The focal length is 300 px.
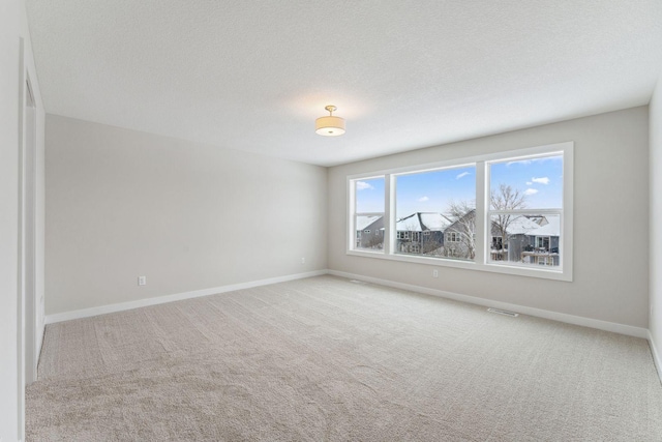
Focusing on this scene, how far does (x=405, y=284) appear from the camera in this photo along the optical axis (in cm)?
541

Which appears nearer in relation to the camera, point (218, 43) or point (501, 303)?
point (218, 43)

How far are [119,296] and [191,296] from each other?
959 mm

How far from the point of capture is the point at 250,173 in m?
5.54

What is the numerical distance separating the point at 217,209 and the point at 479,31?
14.3 ft

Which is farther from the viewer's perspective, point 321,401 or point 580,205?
point 580,205

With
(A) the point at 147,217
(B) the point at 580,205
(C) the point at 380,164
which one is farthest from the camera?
(C) the point at 380,164

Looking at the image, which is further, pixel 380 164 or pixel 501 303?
pixel 380 164

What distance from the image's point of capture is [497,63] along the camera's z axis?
242 cm

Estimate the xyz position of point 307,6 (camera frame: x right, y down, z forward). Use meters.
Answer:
(-0.14, -1.28, 1.81)

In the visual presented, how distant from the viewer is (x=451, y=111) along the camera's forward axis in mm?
3438

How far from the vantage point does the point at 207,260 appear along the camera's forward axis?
196 inches

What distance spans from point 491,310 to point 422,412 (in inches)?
108

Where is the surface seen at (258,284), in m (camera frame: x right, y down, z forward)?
(-1.35, 1.17, 5.62)

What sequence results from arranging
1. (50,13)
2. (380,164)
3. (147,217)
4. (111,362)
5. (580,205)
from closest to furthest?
(50,13) → (111,362) → (580,205) → (147,217) → (380,164)

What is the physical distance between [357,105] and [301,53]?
111cm

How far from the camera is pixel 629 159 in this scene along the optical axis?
333 cm

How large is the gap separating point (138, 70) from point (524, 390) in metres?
4.02

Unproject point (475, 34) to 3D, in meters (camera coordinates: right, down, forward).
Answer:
(0.98, -1.26, 2.05)

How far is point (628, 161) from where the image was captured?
3.34 meters

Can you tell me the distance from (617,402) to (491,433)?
3.59ft

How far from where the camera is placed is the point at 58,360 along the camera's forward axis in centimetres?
269

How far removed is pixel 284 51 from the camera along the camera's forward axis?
7.43 ft
